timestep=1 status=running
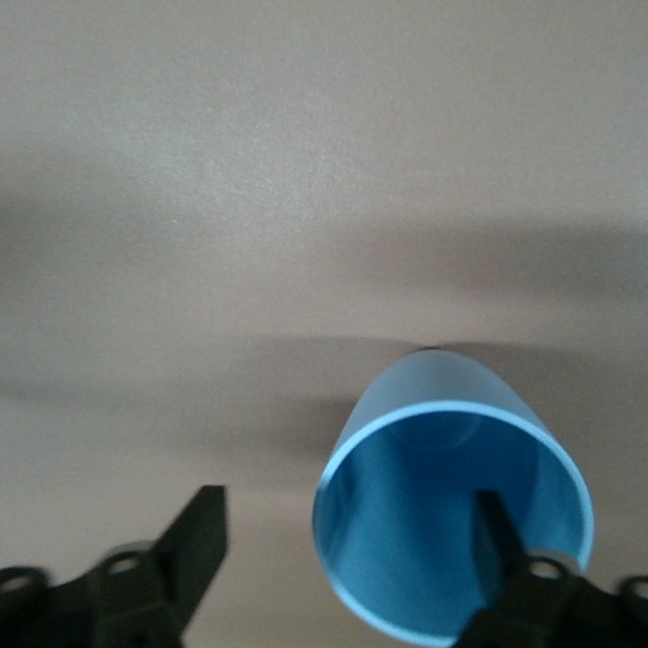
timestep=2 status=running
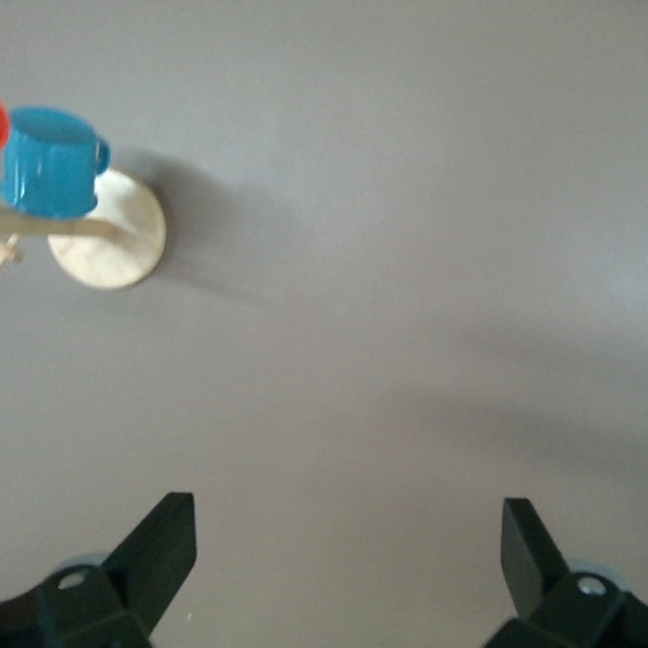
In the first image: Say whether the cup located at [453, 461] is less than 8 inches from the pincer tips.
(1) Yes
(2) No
(1) Yes
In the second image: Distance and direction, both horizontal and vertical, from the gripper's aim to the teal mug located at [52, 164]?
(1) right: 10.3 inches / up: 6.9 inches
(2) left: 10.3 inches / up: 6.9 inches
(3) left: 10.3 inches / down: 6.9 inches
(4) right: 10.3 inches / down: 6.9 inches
(2) left: 10.3 inches / up: 6.9 inches
